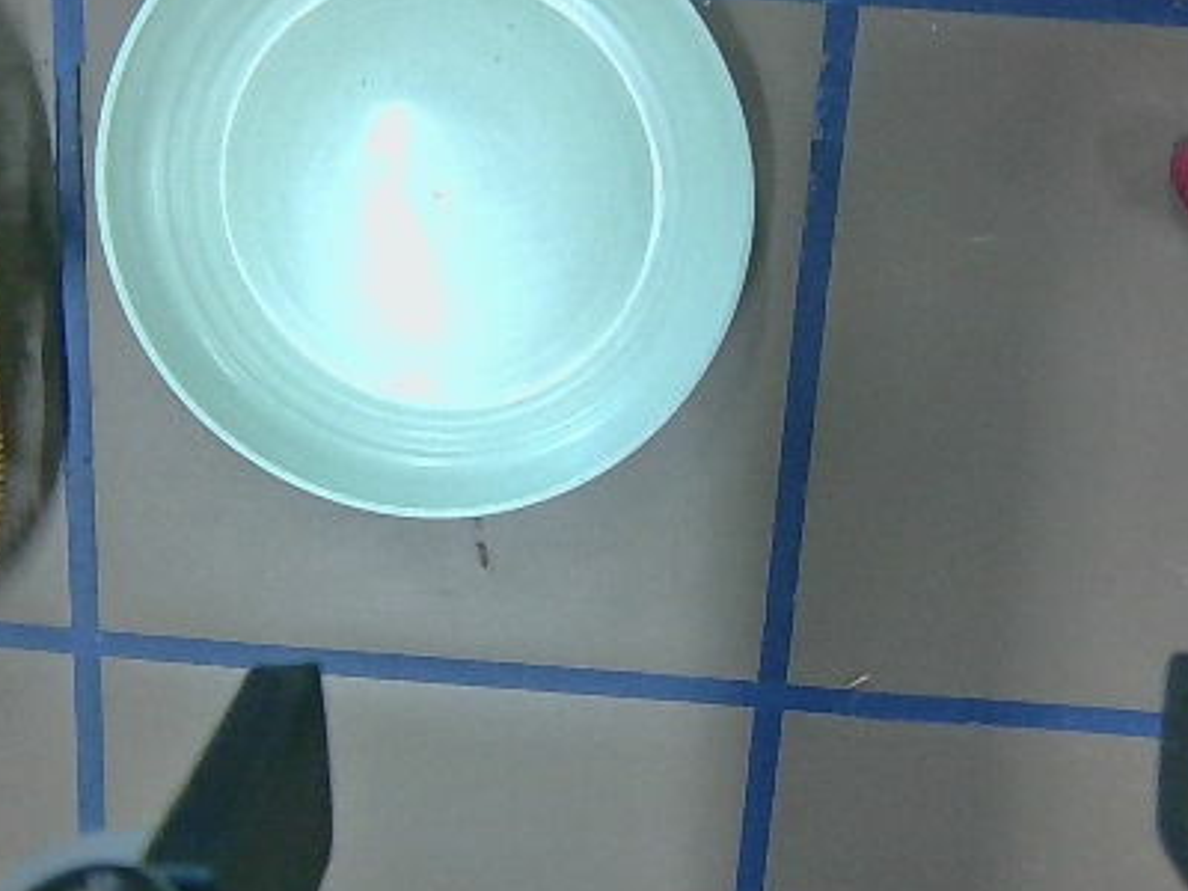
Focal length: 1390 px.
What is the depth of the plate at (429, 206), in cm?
41.7
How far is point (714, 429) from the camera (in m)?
0.456
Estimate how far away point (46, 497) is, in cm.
47.0
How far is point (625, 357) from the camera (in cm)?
43.6
